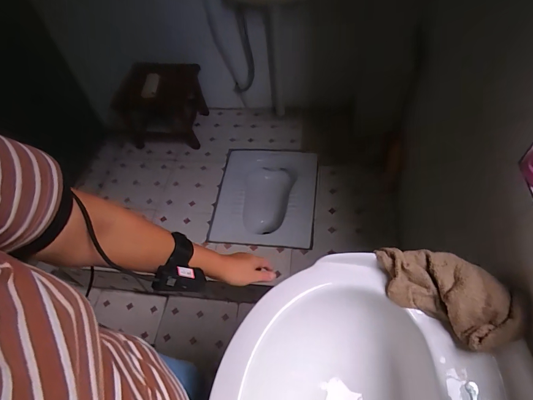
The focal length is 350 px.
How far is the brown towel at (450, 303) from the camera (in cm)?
56.6
